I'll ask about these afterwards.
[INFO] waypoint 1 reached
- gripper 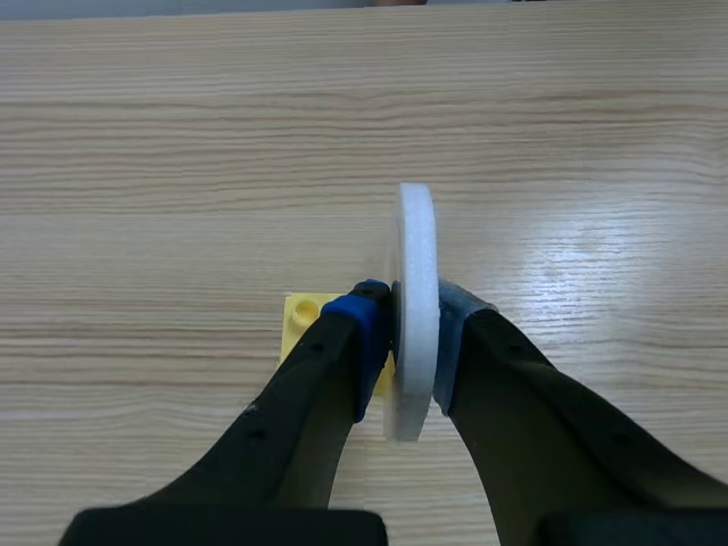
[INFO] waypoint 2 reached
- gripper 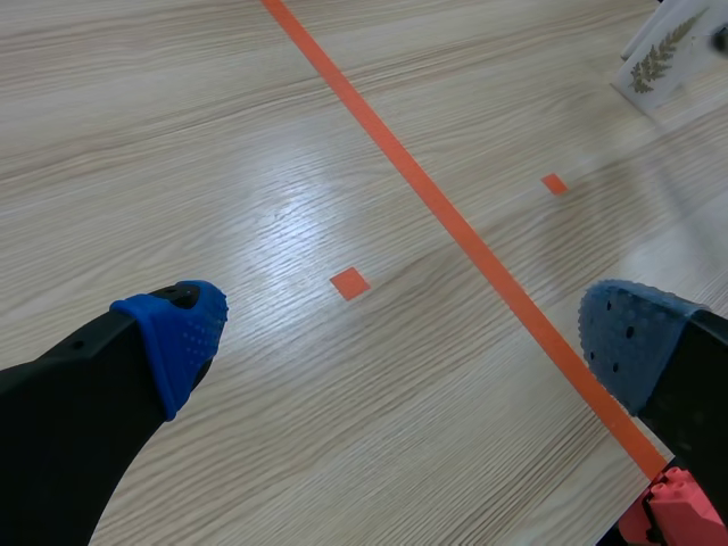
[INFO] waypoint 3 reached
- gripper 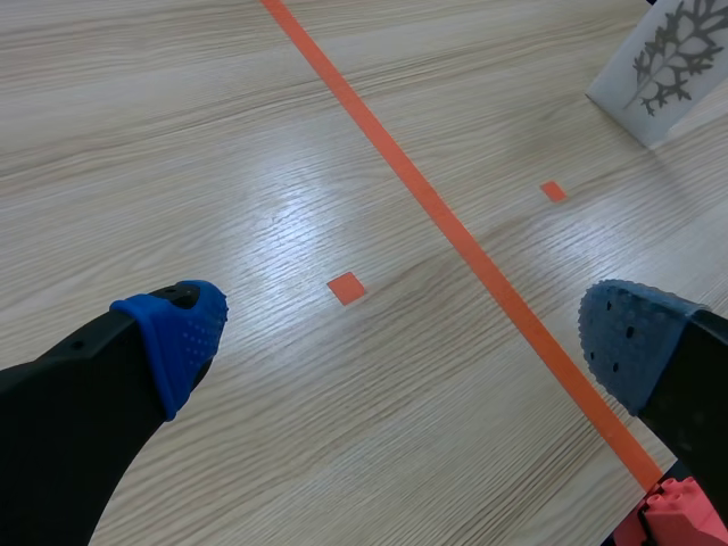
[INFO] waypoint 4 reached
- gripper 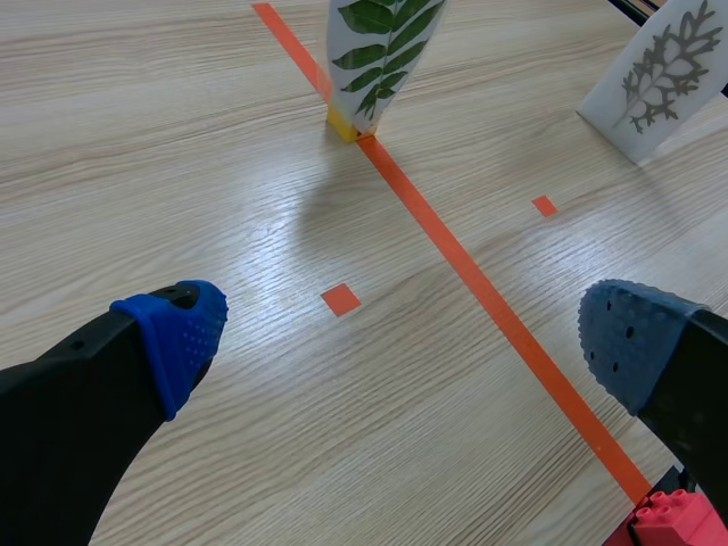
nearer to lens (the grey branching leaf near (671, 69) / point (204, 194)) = point (204, 194)
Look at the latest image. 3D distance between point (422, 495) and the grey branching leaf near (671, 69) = 42.0 cm
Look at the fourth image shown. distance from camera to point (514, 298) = 33.5 cm
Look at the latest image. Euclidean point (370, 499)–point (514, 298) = 17.7 cm
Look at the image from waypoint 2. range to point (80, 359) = 6.9 cm
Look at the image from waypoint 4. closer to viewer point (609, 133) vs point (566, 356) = point (566, 356)
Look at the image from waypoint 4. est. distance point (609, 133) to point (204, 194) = 40.7 cm
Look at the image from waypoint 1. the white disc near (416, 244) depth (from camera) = 12.3 cm
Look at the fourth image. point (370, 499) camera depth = 24.7 cm
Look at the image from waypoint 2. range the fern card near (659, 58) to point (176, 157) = 43.5 cm
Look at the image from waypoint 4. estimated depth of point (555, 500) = 26.8 cm
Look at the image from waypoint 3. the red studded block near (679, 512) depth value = 23.7 cm
